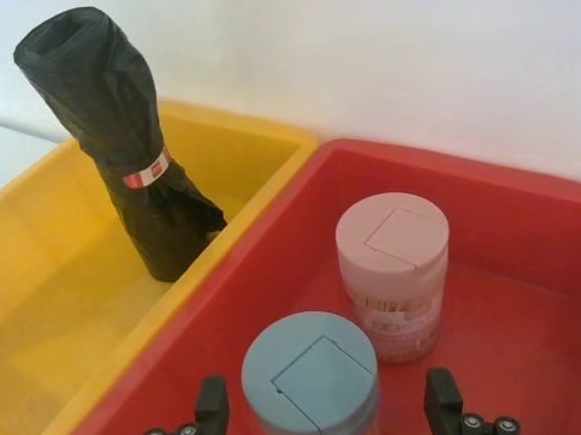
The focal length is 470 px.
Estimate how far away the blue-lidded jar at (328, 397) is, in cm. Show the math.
Physical size ≈ 4.6 cm
Opposite edges: (247, 397), (378, 397)
Size in pixels = 378 − 247 = 131 px
Depth = focal length × physical size ÷ size in pixels = 470 × 4.6 ÷ 131 = 16.5 cm
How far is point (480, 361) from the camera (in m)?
0.25
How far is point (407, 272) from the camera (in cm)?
19.5
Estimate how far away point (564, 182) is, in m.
0.23
